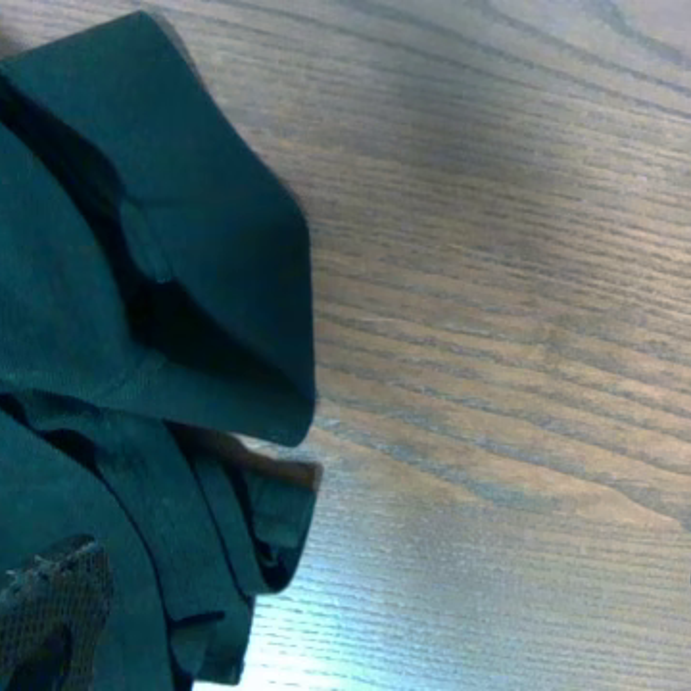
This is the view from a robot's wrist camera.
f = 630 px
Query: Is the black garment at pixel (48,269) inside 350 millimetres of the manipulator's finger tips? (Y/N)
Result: Y
